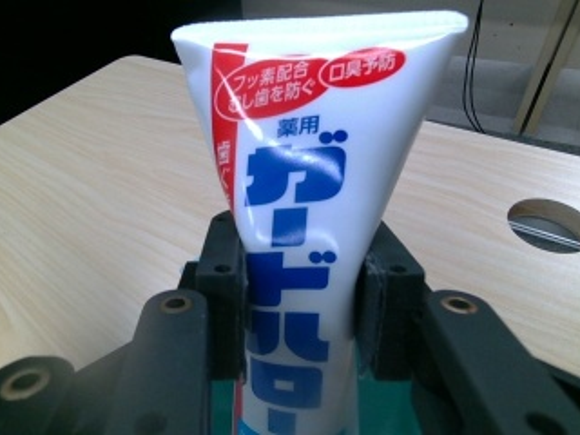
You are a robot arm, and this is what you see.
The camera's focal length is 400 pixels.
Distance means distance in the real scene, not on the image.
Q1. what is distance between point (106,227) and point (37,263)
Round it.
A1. approximately 6 centimetres

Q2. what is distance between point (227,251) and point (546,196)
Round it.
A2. approximately 29 centimetres

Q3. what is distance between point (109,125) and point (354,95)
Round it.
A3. approximately 42 centimetres

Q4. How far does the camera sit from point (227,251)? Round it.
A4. approximately 8 centimetres

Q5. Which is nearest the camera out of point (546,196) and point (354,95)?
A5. point (354,95)

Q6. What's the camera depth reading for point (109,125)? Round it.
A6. approximately 42 centimetres

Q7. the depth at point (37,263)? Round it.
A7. approximately 29 centimetres

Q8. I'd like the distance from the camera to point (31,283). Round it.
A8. approximately 28 centimetres

